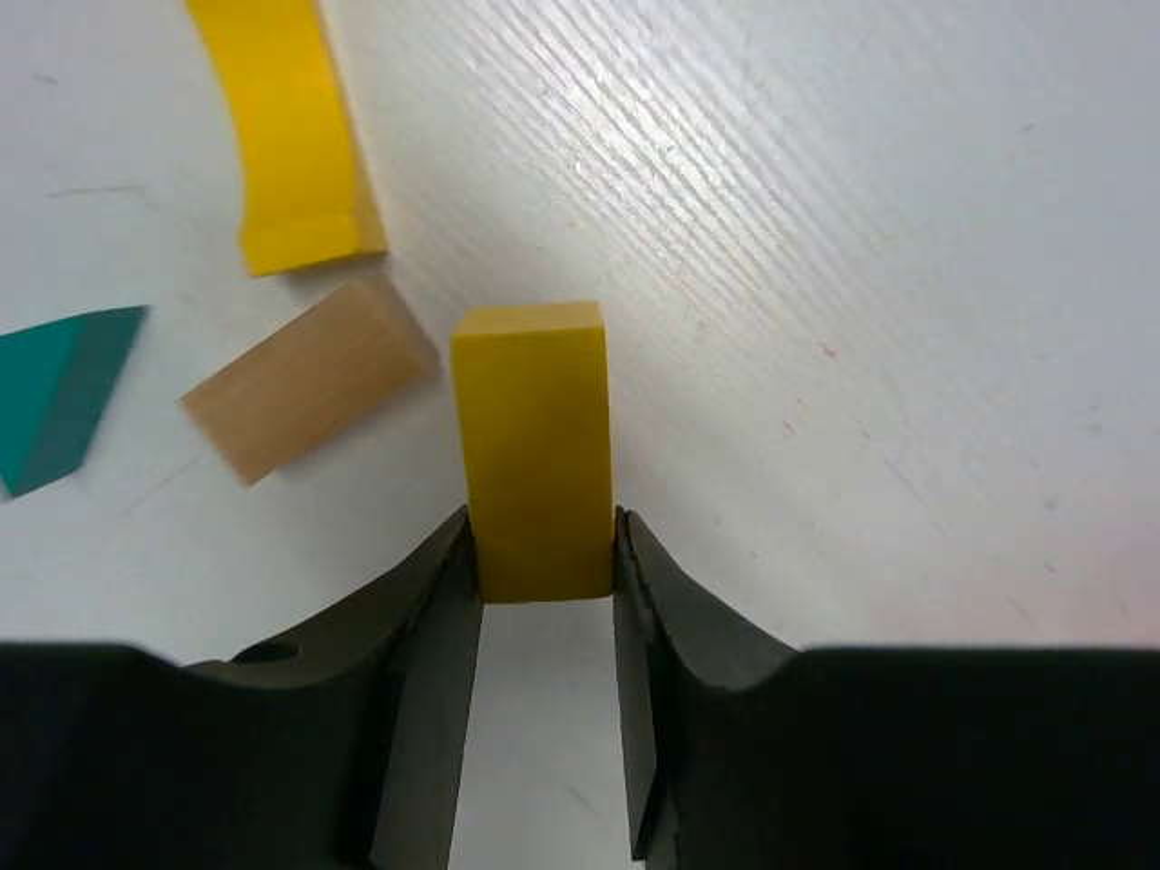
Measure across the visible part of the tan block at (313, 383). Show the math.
Real size ≈ 2.4 cm
Endpoints: (278, 332), (343, 428)
Apparent size = √((343 - 278)² + (428 - 332)²) = 116 px
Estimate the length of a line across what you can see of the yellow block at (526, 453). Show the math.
Real size ≈ 2.6 cm
Endpoints: (465, 456), (610, 449)
Apparent size = √((610 - 465)² + (456 - 449)²) = 145 px
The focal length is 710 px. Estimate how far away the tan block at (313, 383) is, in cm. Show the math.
Depth = focal length × real size / apparent size = 710 × 2.4 / 116 = 14.7 cm
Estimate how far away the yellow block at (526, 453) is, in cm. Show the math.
Depth = focal length × real size / apparent size = 710 × 2.6 / 145 = 12.7 cm
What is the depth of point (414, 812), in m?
0.078
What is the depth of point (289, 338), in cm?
15.1
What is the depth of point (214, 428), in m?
0.156
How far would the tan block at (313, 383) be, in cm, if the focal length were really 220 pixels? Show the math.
Depth = focal length × real size / apparent size = 220 × 2.4 / 116 = 4.6 cm
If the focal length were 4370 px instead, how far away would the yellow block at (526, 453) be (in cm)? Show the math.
Depth = focal length × real size / apparent size = 4370 × 2.6 / 145 = 78.4 cm
